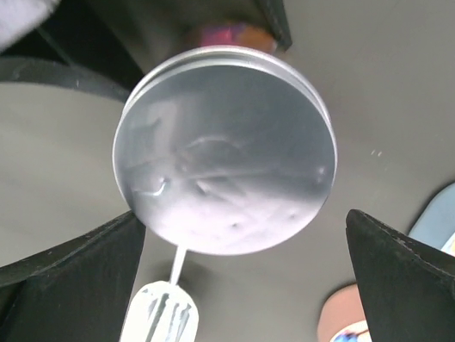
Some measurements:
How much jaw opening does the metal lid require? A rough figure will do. I'd estimate 3 inches.
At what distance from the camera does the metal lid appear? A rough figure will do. I'd estimate 5 inches.
